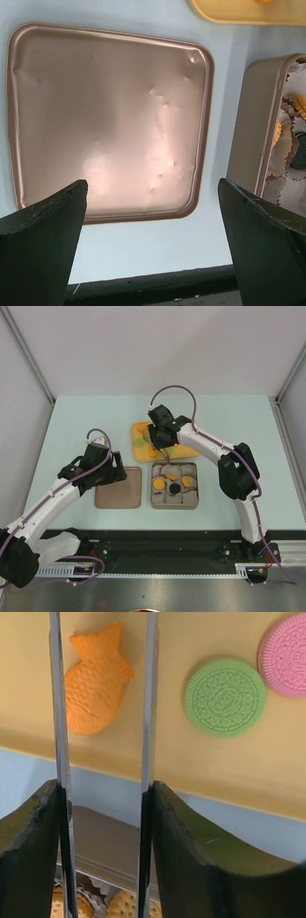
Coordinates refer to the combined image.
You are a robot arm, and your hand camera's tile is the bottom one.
Estimate the distance from the camera to the orange fish cookie @ <96, 681>.
Answer: about 192 millimeters
Distance from the orange fish cookie @ <96, 681> to the point at <45, 638>?
Answer: about 42 millimeters
Along the viewing direction, how far away is the pink cookie @ <304, 653>?
Answer: about 197 millimeters
What is the distance between the camera and the point at <45, 638>?
Answer: about 198 millimeters
